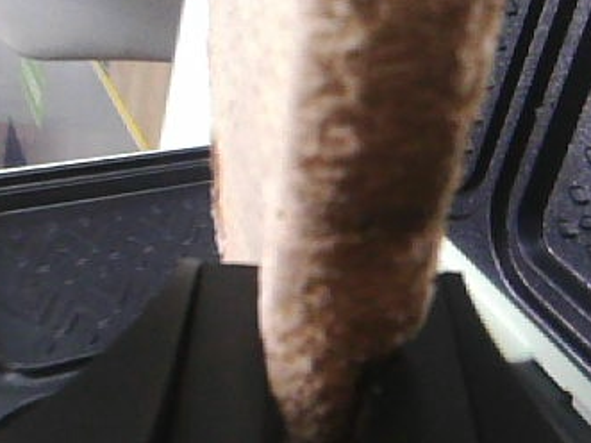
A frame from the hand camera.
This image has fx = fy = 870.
the spot at (370,268) distance from lens (centimetres): 8.2
the spot at (550,138) camera distance (centimetres): 27.0
distance between the spot at (506,220) and the spot at (120,43) (centimetres): 114.5
camera depth of the spot at (470,33) (centimetres): 6.7
more distant of the spot at (13,367) / the spot at (254,49): spot at (13,367)
